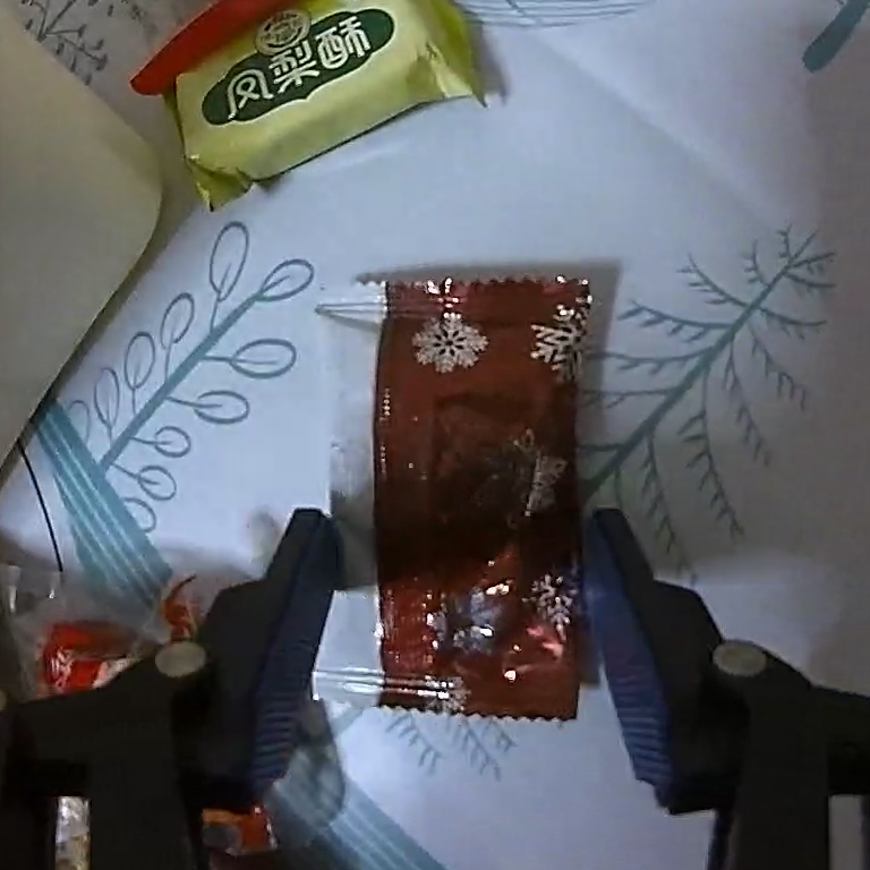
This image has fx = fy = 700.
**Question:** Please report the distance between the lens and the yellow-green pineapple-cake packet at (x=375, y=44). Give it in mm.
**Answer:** Roughly 134 mm

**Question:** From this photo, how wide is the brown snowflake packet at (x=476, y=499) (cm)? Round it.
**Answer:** Roughly 4 cm

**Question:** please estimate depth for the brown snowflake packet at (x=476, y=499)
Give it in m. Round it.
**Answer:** Roughly 0.12 m

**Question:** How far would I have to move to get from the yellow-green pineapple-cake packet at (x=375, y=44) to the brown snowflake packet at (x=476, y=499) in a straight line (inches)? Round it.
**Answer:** Roughly 4 in

